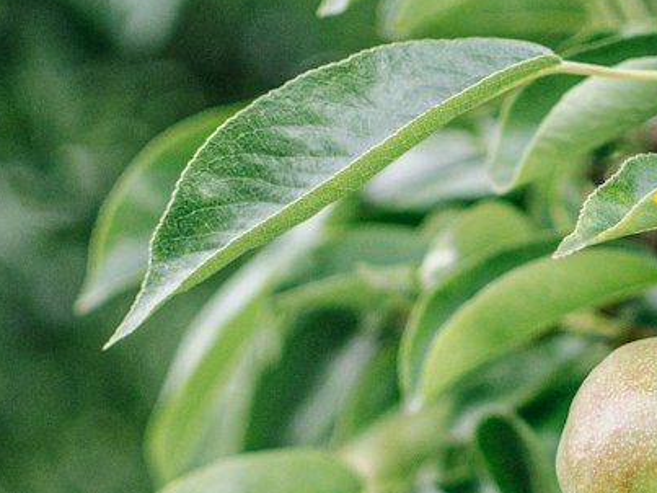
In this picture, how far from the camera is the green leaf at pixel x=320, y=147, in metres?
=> Close to 0.464 metres.
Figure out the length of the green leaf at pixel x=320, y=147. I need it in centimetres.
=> I'd say 10.0 centimetres.
